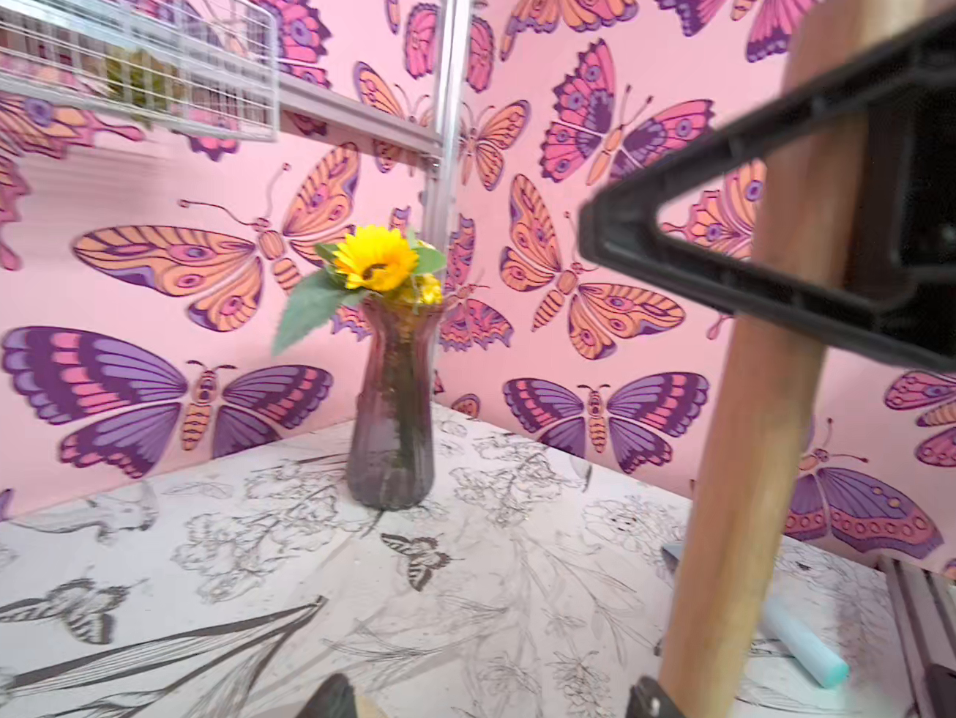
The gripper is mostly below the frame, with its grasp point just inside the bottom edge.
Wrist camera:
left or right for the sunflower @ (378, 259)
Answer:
Left, judging by the image.
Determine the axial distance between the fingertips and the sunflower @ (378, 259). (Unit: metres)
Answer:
0.396 m or so.
